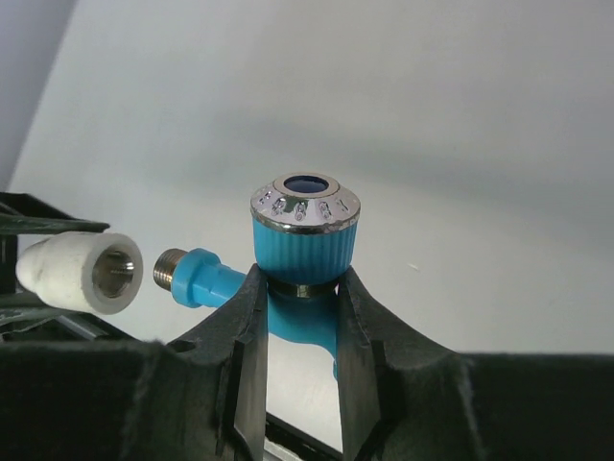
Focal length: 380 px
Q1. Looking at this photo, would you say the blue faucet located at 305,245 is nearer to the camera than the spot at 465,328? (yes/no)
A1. yes

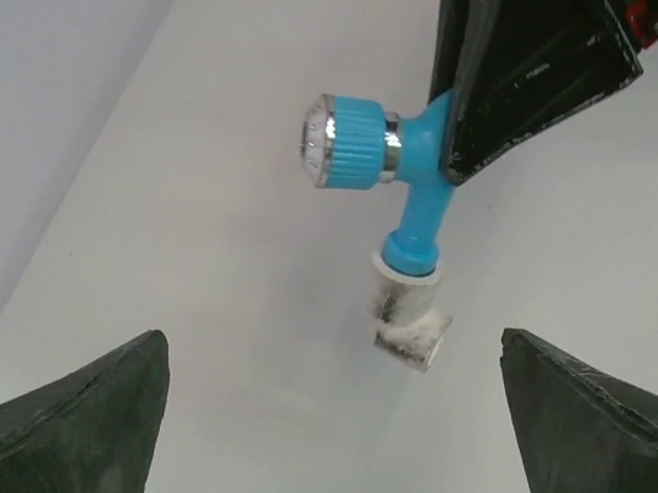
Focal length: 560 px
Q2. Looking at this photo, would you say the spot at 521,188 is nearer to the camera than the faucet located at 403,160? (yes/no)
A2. no

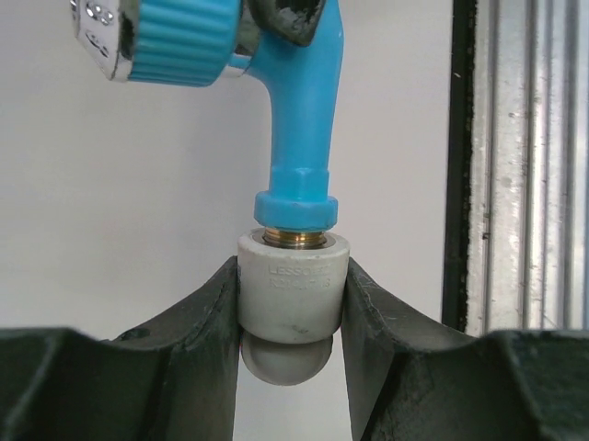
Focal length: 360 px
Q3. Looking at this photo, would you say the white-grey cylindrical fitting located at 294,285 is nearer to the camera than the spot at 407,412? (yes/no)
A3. no

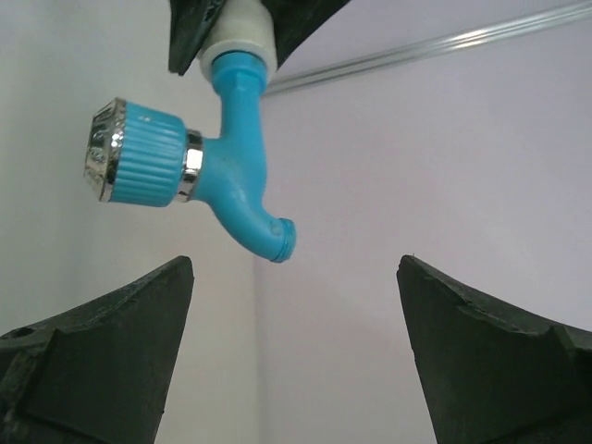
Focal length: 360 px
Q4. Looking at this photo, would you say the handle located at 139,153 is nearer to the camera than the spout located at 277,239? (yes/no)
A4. yes

